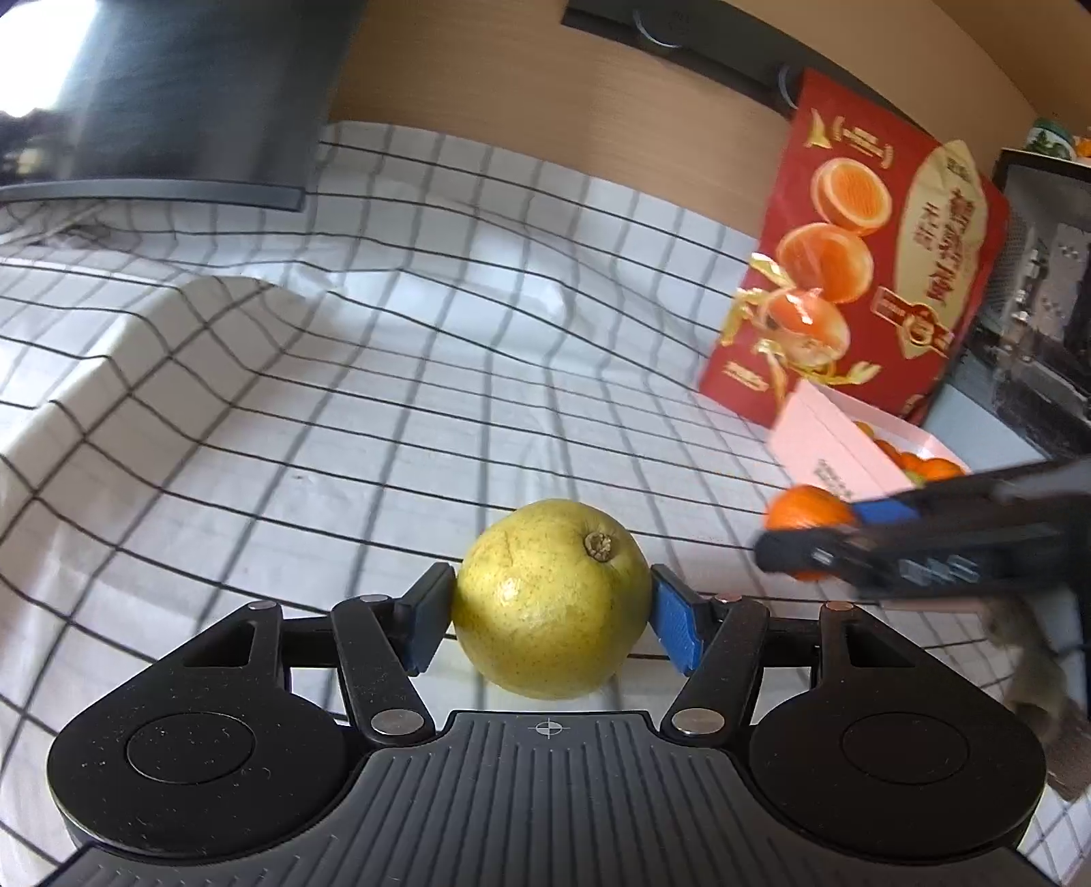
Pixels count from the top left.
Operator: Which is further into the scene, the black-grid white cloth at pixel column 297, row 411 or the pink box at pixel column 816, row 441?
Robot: The pink box, I'd say.
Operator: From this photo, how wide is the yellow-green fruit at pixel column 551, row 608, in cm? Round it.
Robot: Something like 5 cm.
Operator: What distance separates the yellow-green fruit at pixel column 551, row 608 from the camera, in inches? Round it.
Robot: Around 5 in.
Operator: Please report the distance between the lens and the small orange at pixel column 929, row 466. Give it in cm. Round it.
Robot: I'd say 33 cm.
